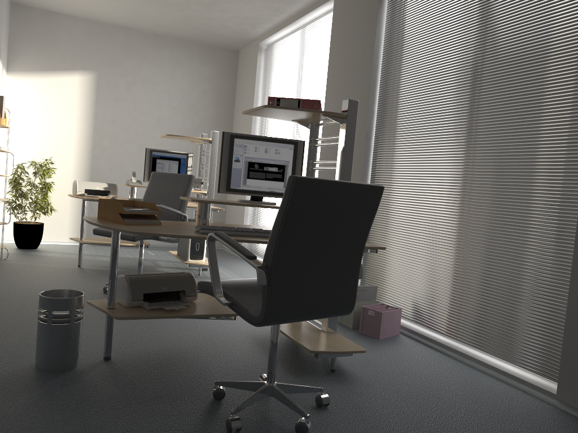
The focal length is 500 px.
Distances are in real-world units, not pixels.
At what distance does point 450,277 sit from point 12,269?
13.0ft

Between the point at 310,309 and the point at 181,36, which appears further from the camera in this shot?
the point at 181,36

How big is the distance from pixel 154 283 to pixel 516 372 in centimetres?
214

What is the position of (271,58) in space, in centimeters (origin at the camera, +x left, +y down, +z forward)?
(23, -208, 657)

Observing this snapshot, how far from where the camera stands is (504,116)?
10.2 feet

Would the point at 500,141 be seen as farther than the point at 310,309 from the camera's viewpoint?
Yes

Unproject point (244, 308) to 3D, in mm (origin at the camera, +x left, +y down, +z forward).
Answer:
(181, 369, 2015)

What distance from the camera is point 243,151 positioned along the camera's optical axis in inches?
120

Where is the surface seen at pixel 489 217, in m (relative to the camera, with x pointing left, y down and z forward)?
(-1.27, 0.01, 3.17)

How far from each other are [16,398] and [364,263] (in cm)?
290

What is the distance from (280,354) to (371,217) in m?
1.28

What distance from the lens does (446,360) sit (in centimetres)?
318

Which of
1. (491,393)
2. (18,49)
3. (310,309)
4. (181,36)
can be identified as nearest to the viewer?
(310,309)

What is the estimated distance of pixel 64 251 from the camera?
6069 millimetres

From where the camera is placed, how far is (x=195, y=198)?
305 centimetres

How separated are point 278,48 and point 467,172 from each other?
379 centimetres

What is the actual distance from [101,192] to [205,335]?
110 inches

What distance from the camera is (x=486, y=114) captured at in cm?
323

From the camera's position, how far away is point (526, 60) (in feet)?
9.78

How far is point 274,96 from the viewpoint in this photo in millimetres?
6416

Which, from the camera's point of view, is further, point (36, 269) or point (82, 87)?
point (82, 87)

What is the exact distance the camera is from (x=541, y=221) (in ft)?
9.26

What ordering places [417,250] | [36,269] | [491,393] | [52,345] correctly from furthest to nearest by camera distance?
[36,269] > [417,250] > [491,393] > [52,345]
